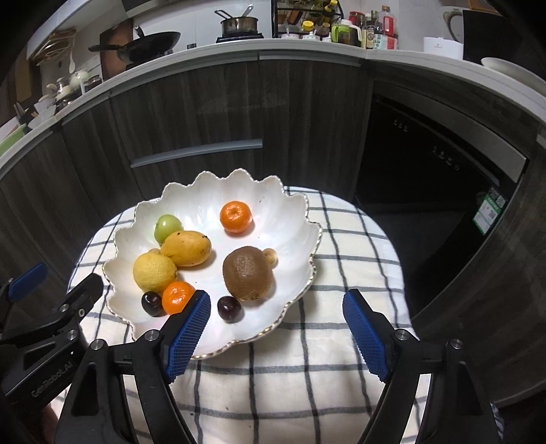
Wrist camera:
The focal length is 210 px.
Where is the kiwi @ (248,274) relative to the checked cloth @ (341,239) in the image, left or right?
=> Left
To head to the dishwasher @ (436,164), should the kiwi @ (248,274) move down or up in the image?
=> Up
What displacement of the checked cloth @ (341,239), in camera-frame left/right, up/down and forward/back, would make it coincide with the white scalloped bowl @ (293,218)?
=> Left: 7.8 centimeters, up: 2.9 centimeters, back: 3.3 centimeters
